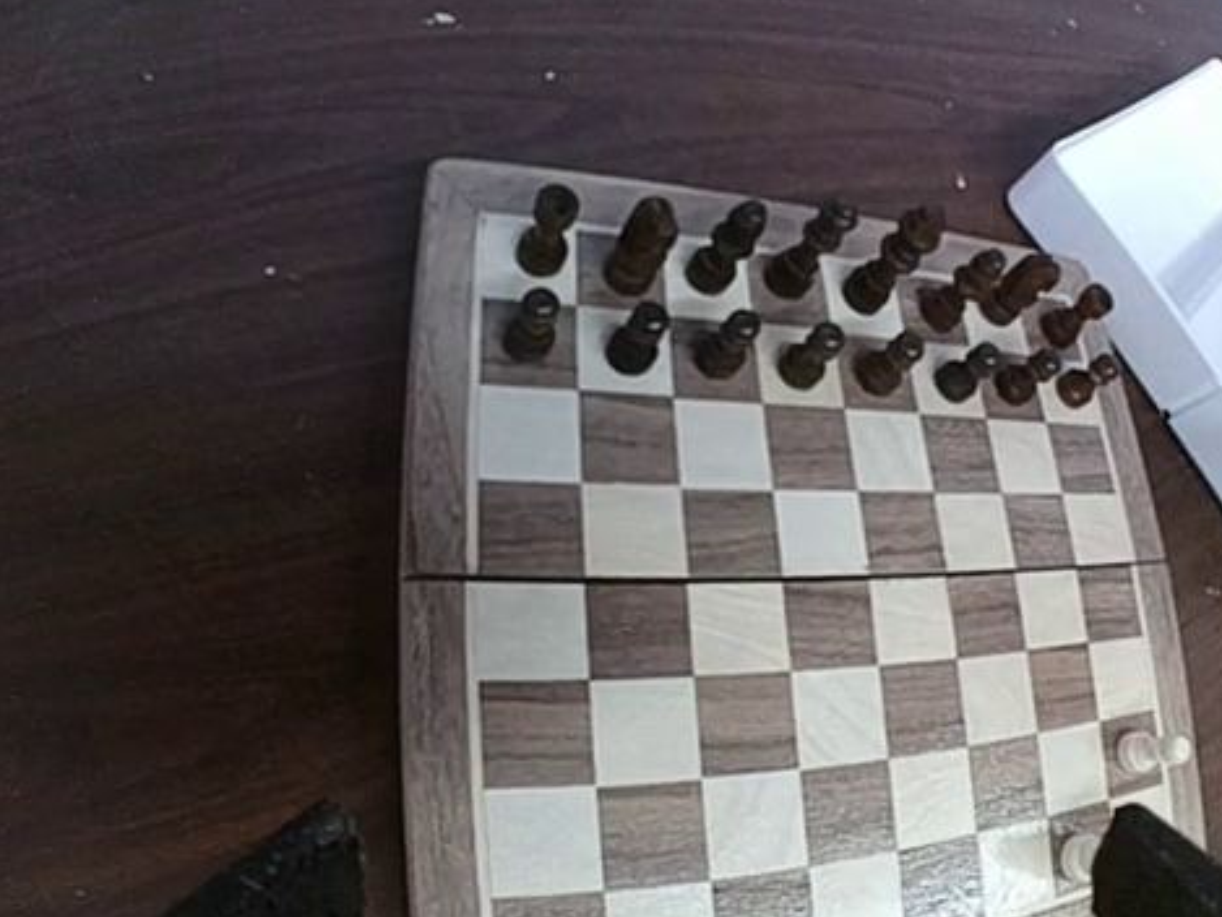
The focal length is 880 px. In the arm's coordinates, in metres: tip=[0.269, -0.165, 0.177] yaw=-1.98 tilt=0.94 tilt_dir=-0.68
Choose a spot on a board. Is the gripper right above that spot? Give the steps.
Board: at (782, 670)
Going straight down, the gripper lands at: (548, 832)
Error right in the picture ≈ 0.067 m
Error up in the picture ≈ 0.051 m
Picture right, in the arm's axes = (cos(yaw), sin(yaw)) = (cos(-1.98), sin(-1.98)) = (-0.398, -0.917)
Picture up, in the arm's axes = (-sin(yaw), cos(yaw)) = (0.917, -0.398)
Move = error right * picture right + error up * picture up = 0.067 * (-0.398, -0.917) + 0.051 * (0.917, -0.398) = (0.020, -0.082) m
New position = tip + move = (0.269, -0.165) + (0.020, -0.082) = (0.289, -0.247) m
Distance to move = sqrt(0.020^2 + (-0.082)^2) = 0.084 m
Lined up (within 0.02 m)? 0.084 >= 0.02, so no
